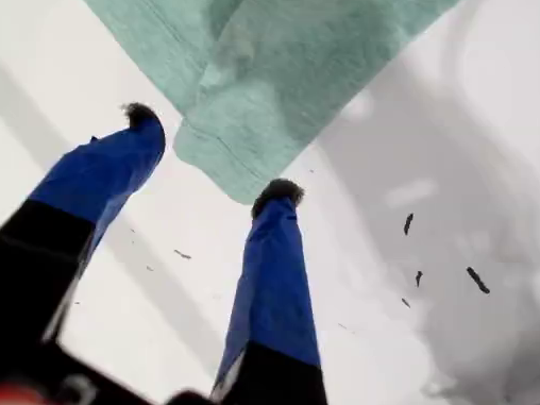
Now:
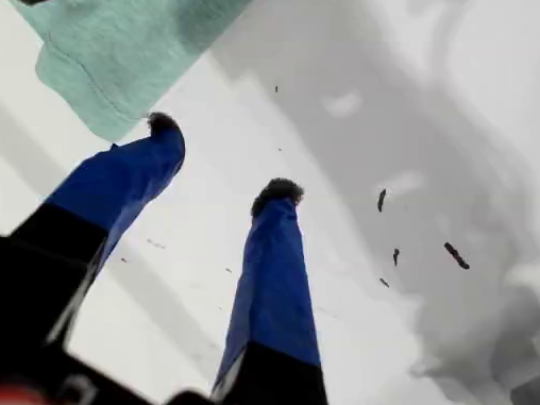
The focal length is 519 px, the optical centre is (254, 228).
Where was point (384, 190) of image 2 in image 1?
[411, 215]
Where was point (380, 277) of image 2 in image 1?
[401, 298]
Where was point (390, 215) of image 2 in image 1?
[414, 237]
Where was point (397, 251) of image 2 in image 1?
[420, 273]
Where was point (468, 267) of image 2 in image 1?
[488, 291]
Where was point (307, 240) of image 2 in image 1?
[330, 257]
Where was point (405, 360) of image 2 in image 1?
[419, 379]
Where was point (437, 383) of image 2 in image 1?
[450, 403]
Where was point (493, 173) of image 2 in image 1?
[517, 204]
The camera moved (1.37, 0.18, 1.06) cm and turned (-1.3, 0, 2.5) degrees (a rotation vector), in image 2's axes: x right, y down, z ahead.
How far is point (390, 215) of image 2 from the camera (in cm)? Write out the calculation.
Match in image 1: (414, 237)
Lens distortion: small
With the camera's turn undone = (414, 237) rotated by (1.3, 0, -2.5) degrees = (414, 218)
Shift in x = 414 - 390 = 24 px
Pixels from centre = 414 - 254 = 160 px
Depth = (focal length * move right - pixels from centre * move ahead) / shift = (519 * 1.37 - 160 * 1.06) / 24 = (711.03 - 169.6) / 24 = 541.43 / 24 = 22.6 cm
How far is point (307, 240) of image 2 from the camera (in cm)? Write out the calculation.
Match in image 1: (330, 257)
Lens distortion: small
With the camera's turn undone = (330, 257) rotated by (1.3, 0, -2.5) degrees = (331, 242)
Shift in x = 331 - 307 = 24 px
Pixels from centre = 331 - 254 = 77 px
Depth = (focal length * move right - pixels from centre * move ahead) / shift = (519 * 1.37 - 77 * 1.06) / 24 = (711.03 - 81.62) / 24 = 629.41 / 24 = 26.2 cm
